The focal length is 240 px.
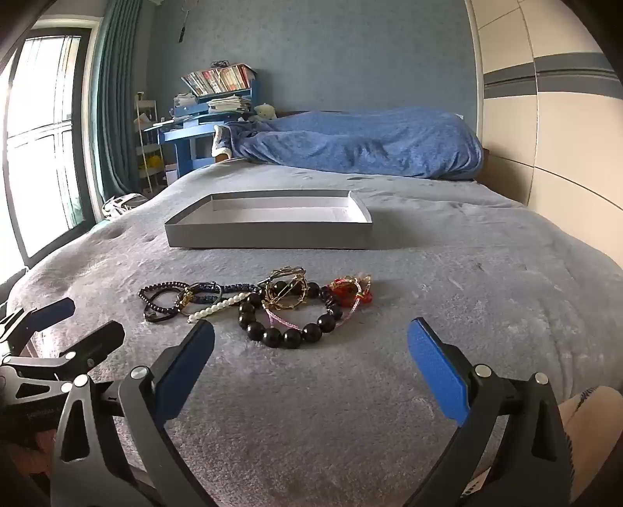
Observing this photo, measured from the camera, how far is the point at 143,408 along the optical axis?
4.6cm

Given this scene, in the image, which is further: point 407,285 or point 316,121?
point 316,121

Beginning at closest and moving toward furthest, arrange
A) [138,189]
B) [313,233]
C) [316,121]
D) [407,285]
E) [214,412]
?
[214,412], [407,285], [313,233], [316,121], [138,189]

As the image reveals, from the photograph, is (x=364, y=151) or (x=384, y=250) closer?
(x=384, y=250)

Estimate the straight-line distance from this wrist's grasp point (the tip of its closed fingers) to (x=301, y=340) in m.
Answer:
0.046

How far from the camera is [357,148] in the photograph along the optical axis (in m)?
1.049

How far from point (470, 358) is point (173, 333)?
0.775ft

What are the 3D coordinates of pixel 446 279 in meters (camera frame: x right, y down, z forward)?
(0.156, 0.027, 0.239)

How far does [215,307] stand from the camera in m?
0.196

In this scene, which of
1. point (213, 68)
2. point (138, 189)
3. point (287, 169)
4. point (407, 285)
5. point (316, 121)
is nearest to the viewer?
point (407, 285)

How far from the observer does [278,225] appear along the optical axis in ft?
0.964

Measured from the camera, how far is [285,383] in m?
0.135

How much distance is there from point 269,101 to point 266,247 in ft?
6.114

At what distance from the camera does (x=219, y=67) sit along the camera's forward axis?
1417 mm

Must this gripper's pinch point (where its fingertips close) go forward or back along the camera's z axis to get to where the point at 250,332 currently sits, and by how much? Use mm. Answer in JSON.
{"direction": "forward", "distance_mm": 41}

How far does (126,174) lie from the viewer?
158.3cm

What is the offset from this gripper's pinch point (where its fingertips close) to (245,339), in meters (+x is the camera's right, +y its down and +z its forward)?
(-0.049, 0.027, 0.040)

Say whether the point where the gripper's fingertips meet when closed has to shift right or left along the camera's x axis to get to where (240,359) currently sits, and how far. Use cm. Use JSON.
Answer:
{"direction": "left", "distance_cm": 4.8}

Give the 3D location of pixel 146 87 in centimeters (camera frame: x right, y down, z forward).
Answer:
(-165.2, -171.4, 156.6)

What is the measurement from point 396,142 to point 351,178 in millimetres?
503

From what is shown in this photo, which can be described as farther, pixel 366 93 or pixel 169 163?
pixel 169 163

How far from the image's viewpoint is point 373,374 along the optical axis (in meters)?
0.140

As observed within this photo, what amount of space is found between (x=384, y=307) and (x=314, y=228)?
137mm

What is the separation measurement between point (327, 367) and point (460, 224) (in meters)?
0.414

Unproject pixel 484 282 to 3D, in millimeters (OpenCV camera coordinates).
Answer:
(209, 31, 228)

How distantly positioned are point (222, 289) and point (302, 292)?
79mm

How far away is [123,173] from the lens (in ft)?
5.008
